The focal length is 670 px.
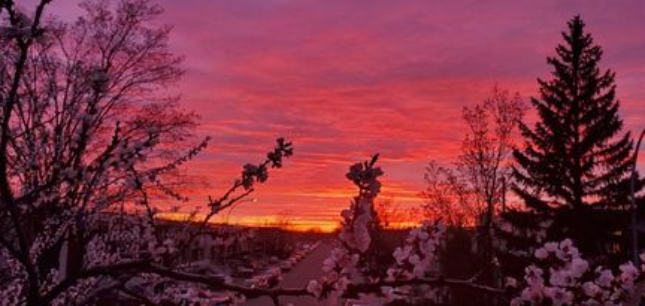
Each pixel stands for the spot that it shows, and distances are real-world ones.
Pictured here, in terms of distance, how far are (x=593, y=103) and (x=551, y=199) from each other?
4.33m

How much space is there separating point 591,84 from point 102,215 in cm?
2012

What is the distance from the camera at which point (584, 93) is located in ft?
91.1

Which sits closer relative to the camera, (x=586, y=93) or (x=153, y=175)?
(x=153, y=175)

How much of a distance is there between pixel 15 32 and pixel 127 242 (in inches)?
621

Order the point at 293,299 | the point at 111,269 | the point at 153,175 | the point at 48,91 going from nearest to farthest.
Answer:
the point at 111,269
the point at 153,175
the point at 48,91
the point at 293,299

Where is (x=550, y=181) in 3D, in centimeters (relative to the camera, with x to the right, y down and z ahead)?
(916, 114, 2714)

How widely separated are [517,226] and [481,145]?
12.2ft

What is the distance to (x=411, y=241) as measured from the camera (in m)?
5.08

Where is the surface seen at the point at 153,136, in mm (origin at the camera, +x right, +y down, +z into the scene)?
(-1690, -164, 6664)

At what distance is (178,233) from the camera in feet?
20.8

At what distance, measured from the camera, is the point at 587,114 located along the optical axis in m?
27.6

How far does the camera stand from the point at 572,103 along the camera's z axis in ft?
90.9

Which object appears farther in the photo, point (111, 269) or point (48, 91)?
point (48, 91)

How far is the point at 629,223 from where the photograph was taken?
26.8 meters

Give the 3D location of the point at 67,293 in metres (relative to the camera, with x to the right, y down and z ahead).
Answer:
(-4.52, 2.49, 11.90)

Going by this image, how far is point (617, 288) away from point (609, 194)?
23995 millimetres

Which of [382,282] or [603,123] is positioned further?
[603,123]

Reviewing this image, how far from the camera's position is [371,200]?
12.6ft

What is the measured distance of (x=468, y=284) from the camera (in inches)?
135

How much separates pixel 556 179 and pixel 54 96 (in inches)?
748

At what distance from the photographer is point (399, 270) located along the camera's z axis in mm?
4625

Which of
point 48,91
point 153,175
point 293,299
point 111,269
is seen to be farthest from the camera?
point 293,299
